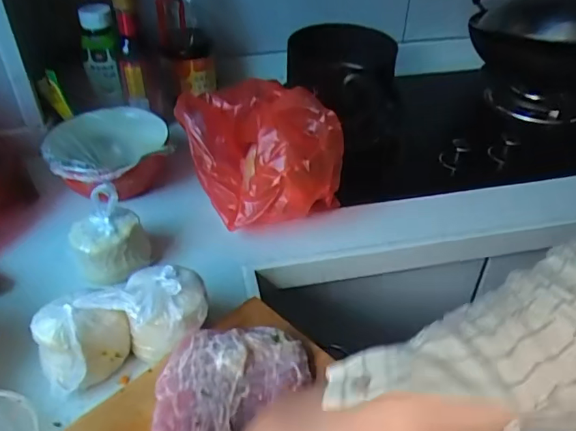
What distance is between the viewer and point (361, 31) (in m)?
0.891

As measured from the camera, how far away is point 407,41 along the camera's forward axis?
46.04 inches

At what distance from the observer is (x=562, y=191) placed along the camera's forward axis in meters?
0.793

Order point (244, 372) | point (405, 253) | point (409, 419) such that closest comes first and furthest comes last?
point (409, 419)
point (244, 372)
point (405, 253)

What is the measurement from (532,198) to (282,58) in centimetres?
56.1

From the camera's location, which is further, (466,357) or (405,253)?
(405,253)

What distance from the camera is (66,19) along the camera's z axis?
0.901 metres

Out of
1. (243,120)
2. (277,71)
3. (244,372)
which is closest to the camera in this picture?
(244,372)

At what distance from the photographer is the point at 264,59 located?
1.066 metres

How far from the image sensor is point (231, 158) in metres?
0.802

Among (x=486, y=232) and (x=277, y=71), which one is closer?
(x=486, y=232)

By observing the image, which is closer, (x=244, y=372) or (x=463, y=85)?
(x=244, y=372)

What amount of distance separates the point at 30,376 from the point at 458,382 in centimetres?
44.2

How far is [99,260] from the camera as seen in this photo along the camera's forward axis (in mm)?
599

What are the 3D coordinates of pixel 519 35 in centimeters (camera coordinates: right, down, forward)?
(37.0, -28.8, 81.2)

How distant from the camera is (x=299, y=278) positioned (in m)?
0.677

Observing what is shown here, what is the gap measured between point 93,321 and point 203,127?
0.384 m

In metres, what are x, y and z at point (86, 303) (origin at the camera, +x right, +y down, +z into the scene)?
(-0.195, 0.086, 0.492)

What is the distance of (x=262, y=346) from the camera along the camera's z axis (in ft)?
1.614

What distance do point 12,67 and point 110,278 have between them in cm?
41.3

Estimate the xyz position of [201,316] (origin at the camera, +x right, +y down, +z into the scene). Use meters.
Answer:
(-0.087, 0.102, 0.513)

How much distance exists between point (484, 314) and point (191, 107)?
0.582 metres

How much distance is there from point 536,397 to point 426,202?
0.508m
